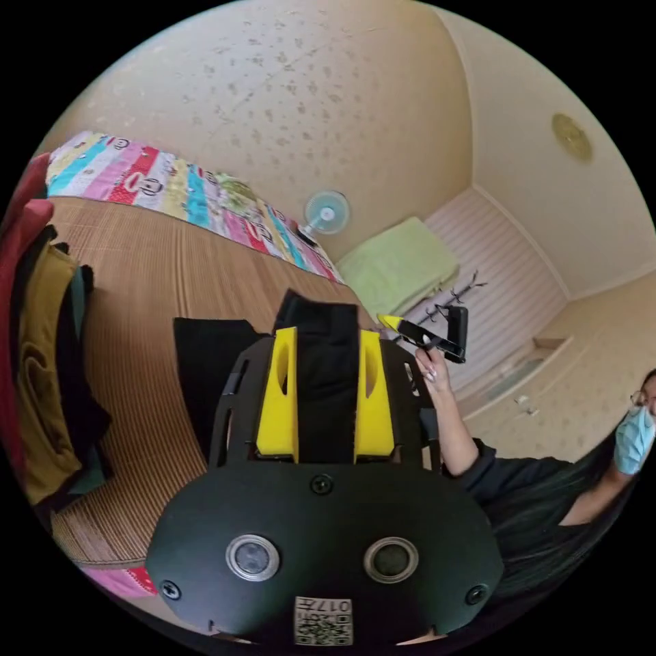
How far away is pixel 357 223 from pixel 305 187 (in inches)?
31.70

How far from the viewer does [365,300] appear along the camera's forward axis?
2210mm

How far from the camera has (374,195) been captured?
63.68 inches

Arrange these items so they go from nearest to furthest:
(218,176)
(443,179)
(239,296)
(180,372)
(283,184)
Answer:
(180,372)
(239,296)
(218,176)
(283,184)
(443,179)

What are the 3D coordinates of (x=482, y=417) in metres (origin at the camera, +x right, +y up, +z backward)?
(1.246, -0.687, -1.226)

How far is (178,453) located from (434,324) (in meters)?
2.571

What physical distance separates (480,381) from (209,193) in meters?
3.101

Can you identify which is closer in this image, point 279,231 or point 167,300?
point 167,300

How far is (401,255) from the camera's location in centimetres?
208.7

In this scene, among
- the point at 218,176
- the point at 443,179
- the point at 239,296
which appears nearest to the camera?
the point at 239,296

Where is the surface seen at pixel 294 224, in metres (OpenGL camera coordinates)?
(-0.316, 0.919, -1.436)

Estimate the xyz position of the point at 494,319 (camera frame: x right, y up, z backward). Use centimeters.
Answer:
(206.3, 19.8, -193.3)

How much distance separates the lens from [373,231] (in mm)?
2142

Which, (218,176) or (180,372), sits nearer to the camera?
(180,372)

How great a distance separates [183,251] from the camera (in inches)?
16.22

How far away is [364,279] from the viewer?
2235 mm

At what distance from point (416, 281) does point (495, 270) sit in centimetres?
121.6

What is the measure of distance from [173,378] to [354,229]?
218.1 centimetres

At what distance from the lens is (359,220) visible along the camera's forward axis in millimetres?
1860

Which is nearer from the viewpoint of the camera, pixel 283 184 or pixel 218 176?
pixel 218 176

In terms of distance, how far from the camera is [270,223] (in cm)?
105.2

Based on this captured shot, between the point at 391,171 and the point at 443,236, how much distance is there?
128.1 cm

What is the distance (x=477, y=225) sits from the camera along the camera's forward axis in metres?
1.968
